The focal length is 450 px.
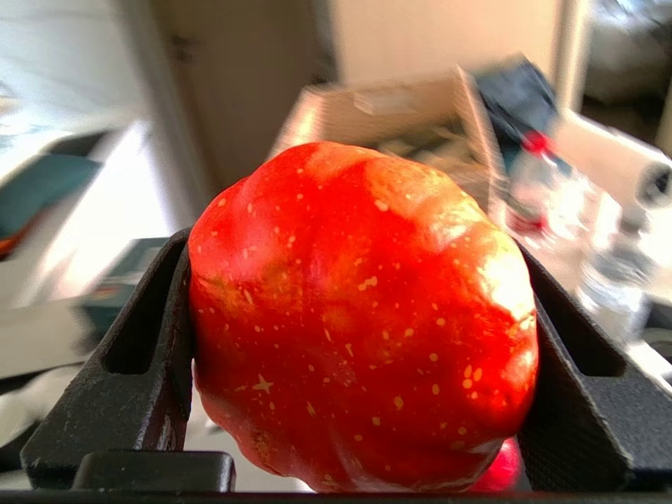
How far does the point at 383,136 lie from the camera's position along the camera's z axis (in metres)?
0.88

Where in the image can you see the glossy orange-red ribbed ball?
(361, 315)

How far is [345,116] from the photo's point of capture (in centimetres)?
85.1

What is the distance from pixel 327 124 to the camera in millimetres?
857

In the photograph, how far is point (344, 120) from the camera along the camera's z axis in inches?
33.67

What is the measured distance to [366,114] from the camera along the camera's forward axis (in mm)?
855
